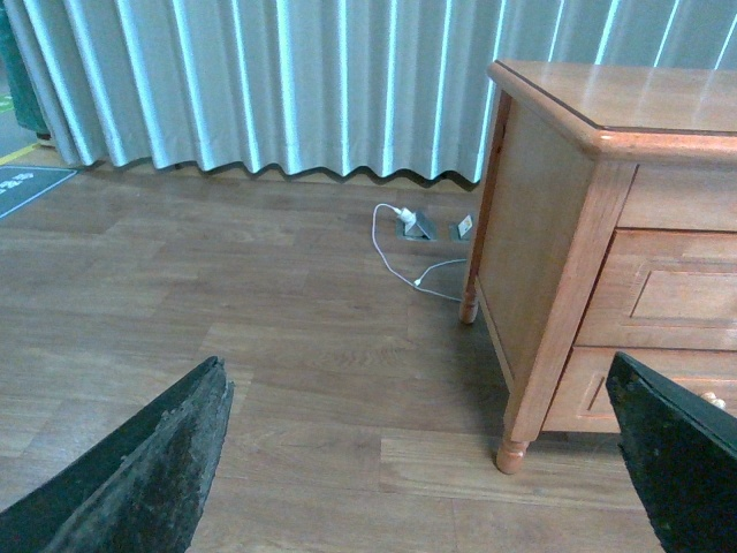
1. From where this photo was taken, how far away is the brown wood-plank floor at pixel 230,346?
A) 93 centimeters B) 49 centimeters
A
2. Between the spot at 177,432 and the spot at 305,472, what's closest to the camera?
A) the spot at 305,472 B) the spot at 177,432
B
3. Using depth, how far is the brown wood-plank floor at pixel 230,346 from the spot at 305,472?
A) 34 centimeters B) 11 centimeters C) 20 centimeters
A
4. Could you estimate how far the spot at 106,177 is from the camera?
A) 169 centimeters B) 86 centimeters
A
